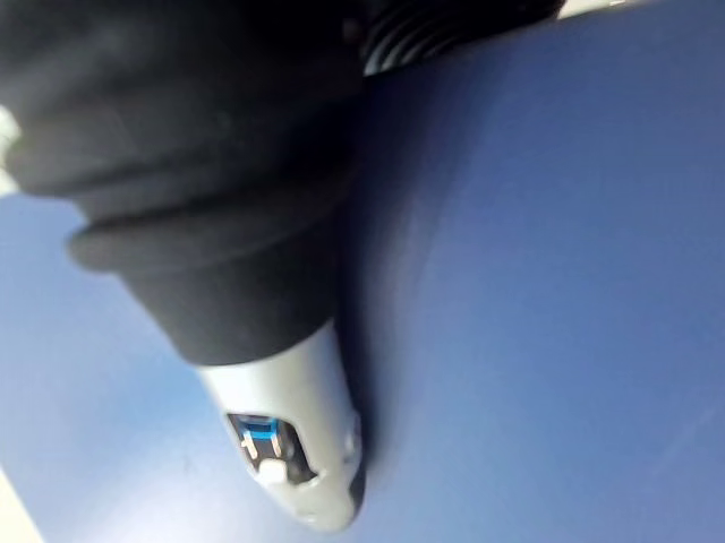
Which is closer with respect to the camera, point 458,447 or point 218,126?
point 218,126

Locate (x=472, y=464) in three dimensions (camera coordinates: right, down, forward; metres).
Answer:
(0.062, 0.094, 0.177)

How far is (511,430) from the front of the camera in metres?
0.166

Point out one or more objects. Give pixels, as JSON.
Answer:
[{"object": "folder", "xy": [544, 284]}]

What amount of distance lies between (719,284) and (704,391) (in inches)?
1.73

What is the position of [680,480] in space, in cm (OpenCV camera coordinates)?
(14.1, 8.5, 14.4)

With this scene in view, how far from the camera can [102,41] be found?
0.072 meters

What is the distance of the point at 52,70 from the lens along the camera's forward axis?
74mm

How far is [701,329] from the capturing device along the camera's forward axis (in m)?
0.128

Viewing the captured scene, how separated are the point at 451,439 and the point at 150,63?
0.631 feet

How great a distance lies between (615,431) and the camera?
14.9 cm

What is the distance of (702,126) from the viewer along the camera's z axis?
0.114m

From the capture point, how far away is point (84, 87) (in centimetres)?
8.1

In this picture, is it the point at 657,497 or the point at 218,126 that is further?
the point at 657,497

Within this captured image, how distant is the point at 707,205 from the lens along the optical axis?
0.388 ft

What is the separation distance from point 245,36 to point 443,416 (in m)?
0.175

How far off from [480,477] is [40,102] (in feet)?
0.738
